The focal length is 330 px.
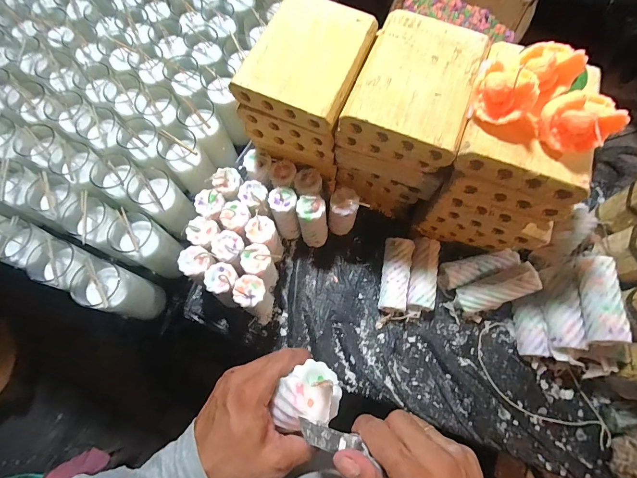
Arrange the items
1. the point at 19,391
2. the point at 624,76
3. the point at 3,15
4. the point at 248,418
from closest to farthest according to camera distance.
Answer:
1. the point at 248,418
2. the point at 3,15
3. the point at 19,391
4. the point at 624,76

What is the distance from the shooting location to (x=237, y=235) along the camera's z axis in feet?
1.86

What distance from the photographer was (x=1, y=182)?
0.57 meters

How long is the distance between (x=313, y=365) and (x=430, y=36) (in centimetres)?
47.9

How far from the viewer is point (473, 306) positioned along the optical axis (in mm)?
602

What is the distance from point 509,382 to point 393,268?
28.9 centimetres

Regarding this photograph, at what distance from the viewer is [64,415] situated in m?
1.21

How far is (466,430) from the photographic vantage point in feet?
1.85

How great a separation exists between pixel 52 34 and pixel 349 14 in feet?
2.23

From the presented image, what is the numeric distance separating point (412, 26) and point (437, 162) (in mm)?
210

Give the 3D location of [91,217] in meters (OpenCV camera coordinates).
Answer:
(-0.384, -0.037, 0.553)

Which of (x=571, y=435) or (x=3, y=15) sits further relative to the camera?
(x=3, y=15)

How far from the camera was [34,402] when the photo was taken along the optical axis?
1193mm

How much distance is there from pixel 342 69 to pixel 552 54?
265mm

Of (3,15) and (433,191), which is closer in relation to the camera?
(433,191)

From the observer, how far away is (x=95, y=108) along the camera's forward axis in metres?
0.63

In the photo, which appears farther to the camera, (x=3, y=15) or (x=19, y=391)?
(x=19, y=391)

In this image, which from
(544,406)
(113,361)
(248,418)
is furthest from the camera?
(113,361)

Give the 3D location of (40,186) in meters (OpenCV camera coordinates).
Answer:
(-0.479, -0.090, 0.562)

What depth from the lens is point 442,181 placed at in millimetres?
516

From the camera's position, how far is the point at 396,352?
610 millimetres

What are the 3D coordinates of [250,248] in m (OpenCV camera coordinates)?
(-0.116, 0.017, 0.556)

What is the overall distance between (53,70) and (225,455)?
2.731ft
